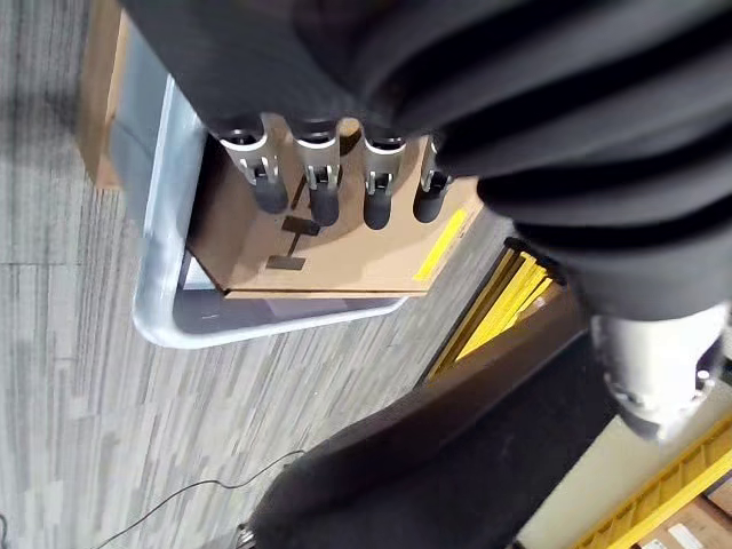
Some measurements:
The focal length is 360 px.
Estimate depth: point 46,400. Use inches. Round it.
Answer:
34 inches.
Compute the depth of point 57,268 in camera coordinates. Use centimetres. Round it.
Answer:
69 centimetres.
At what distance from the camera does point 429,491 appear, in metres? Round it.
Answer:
0.06 metres.
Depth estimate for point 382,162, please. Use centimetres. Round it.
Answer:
14 centimetres.
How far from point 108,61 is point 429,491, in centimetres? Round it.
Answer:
61 centimetres.
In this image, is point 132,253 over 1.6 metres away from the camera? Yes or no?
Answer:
No.
